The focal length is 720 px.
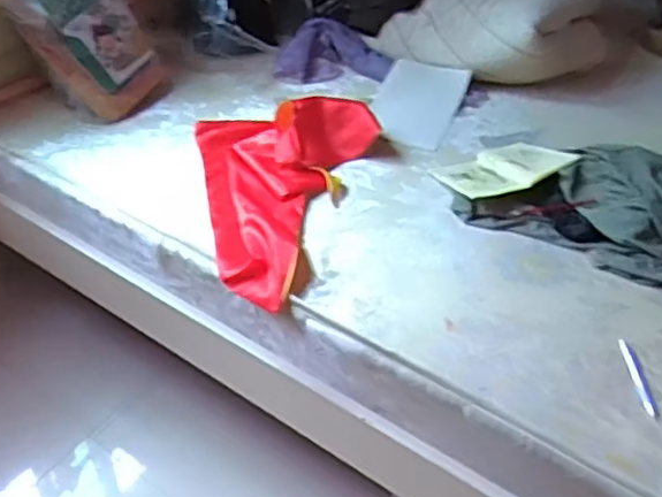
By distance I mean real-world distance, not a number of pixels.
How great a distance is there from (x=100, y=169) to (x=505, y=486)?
0.96 metres

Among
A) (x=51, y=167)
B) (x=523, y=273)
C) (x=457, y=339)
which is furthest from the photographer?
(x=51, y=167)

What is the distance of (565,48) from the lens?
1.64 meters

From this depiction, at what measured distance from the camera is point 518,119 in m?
1.58

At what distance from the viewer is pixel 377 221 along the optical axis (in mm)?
1357

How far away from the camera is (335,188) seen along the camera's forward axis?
1.42 meters

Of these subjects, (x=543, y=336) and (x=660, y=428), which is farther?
(x=543, y=336)

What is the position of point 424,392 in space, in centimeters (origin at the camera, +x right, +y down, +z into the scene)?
(14.0, 21.8, 110.6)

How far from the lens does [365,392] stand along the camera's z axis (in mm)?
1194

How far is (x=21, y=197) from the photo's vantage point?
151.6 centimetres

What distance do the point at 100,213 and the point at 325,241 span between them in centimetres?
43.6

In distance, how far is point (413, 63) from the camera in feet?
5.54

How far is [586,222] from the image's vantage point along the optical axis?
4.330 feet

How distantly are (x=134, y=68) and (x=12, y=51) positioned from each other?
0.26 metres

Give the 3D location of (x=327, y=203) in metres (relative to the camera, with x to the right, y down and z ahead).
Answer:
(-0.007, -0.088, 1.386)

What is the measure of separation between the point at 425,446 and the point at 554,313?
0.30m

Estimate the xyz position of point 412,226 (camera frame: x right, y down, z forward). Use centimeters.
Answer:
(15.2, -4.2, 135.2)

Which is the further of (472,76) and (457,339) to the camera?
(472,76)

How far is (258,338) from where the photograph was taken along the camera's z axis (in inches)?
51.35

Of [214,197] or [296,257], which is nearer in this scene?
[296,257]

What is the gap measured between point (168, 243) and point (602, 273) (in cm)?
76.9

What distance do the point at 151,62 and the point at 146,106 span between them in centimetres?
10.2

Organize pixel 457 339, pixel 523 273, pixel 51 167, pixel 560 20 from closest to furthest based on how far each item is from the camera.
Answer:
pixel 457 339
pixel 523 273
pixel 51 167
pixel 560 20
